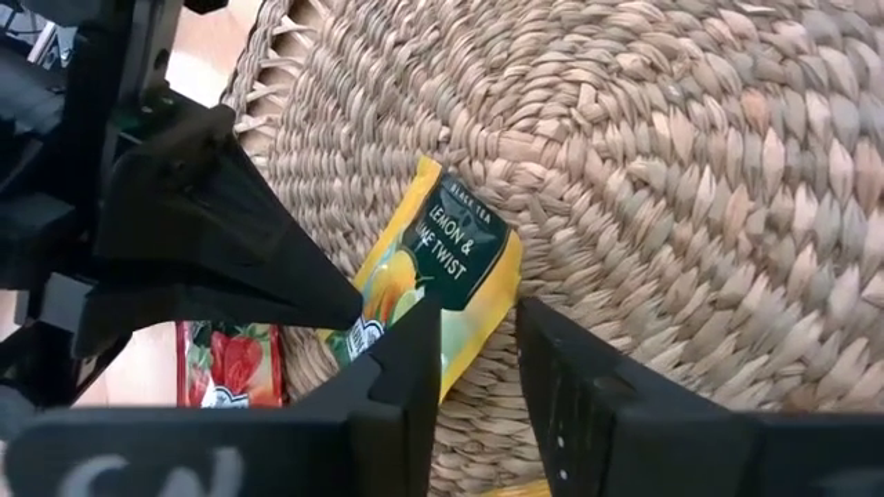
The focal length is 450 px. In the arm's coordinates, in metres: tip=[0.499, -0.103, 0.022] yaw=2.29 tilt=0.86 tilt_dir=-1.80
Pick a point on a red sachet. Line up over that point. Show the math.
Red sachet: pixel (228, 354)
Spot straight below the gripper: (523, 333)
Gap right in the image ≈ -0.126 m
Gap up in the image ≈ -0.003 m
Image right, in the arm's axes = (cos(yaw), sin(yaw)) = (cos(2.29), sin(2.29)) = (-0.659, 0.752)
Image up, in the arm's axes = (-sin(yaw), cos(yaw)) = (-0.752, -0.659)
Move = gap right * image right + gap up * image up = -0.126 * (-0.659, 0.752) + (-0.003) * (-0.752, -0.659) = (0.085, -0.093) m
Goal = tip + move = (0.499, -0.103) + (0.085, -0.093) = (0.584, -0.196) m
Distance to move = sqrt(0.085^2 + (-0.093)^2) = 0.126 m
Lined up before the move (within 0.02 m)? 0.126 >= 0.02, so no
